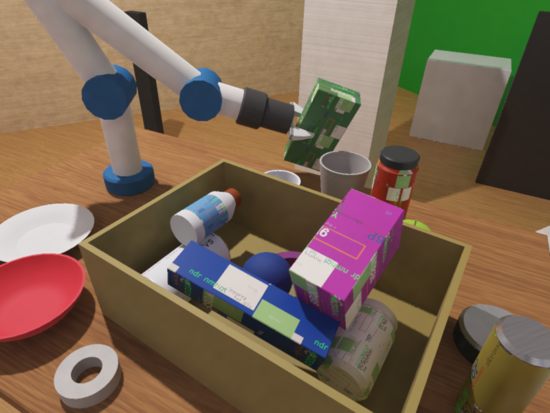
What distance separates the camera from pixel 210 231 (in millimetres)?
512

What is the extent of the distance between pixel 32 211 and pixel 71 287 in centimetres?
21.7

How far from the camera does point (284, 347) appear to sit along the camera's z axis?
38.8 cm

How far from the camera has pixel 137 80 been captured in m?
2.40

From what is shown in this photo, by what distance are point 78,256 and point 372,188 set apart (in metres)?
0.48

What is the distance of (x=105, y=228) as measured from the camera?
45.8cm

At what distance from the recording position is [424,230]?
47.1 cm

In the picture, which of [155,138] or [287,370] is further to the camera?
[155,138]

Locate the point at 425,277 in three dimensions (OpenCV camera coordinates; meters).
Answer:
(0.198, 0.094, 0.499)

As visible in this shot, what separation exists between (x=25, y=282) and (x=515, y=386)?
1.943 ft

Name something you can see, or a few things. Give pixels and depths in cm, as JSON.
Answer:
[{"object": "bottle", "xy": [205, 216], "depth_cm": 50.0}, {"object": "jar", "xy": [359, 351], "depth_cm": 39.2}, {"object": "box", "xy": [324, 122], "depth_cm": 70.2}]

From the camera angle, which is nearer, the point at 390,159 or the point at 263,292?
the point at 263,292

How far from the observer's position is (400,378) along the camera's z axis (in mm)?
433

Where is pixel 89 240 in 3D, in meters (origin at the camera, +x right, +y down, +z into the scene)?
(-0.216, 0.039, 0.440)

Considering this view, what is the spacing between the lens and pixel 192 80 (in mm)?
638

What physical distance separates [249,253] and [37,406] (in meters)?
0.32

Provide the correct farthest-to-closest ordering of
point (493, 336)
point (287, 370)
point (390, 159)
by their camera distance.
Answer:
point (390, 159) > point (493, 336) > point (287, 370)

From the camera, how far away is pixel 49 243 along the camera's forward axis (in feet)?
2.00
